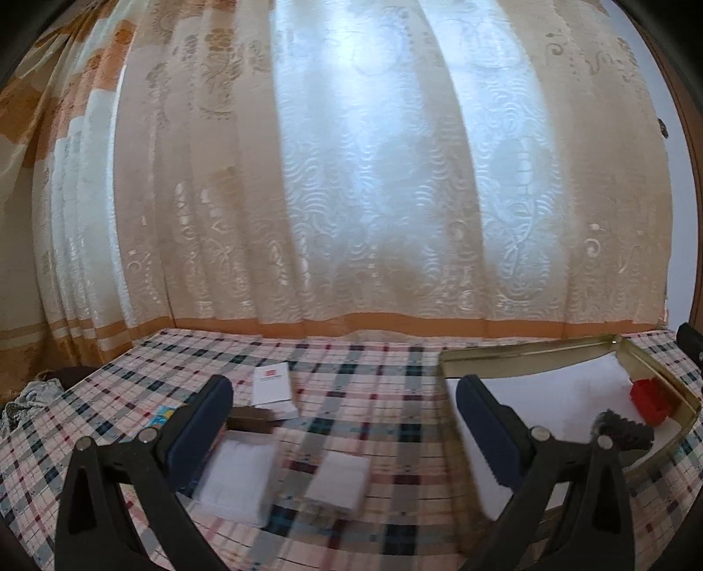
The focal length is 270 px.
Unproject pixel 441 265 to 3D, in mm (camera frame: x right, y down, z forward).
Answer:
(136, -48, 353)

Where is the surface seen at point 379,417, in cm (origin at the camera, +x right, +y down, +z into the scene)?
(3.6, 11.7, 24.8)

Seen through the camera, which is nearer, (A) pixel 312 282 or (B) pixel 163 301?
(A) pixel 312 282

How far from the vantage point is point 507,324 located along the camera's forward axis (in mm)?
361

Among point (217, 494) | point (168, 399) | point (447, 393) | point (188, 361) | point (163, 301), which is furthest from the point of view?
point (163, 301)

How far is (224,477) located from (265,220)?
1.090 ft

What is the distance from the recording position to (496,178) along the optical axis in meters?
0.296

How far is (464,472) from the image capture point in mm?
132

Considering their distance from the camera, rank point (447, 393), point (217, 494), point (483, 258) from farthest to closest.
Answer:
point (483, 258), point (447, 393), point (217, 494)

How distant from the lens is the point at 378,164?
35.4 cm

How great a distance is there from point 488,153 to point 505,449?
0.366m

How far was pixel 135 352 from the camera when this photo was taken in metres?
0.402

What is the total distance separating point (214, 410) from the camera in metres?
0.082

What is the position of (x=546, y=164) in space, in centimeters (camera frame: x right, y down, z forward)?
(27.8, -18.7, 25.4)

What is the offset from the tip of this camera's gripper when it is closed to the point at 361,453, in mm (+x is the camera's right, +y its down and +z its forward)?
(16, 97, 74)

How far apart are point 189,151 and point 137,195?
6.44 inches

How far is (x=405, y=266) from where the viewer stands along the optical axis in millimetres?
380

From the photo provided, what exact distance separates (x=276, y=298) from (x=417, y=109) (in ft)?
1.156

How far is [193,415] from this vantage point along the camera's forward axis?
71mm

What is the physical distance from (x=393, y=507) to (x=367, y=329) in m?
0.297

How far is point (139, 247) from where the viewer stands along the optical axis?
0.438m

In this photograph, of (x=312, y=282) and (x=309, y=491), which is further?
(x=312, y=282)

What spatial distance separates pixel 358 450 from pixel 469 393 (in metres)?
0.155

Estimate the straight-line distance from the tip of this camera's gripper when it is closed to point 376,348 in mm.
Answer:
264

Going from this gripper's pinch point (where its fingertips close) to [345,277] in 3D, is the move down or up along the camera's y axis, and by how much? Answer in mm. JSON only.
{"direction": "up", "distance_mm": 70}

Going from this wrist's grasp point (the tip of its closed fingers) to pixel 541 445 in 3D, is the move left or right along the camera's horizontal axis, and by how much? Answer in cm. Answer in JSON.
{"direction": "right", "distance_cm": 5.8}

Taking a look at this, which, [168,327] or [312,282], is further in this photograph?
[168,327]
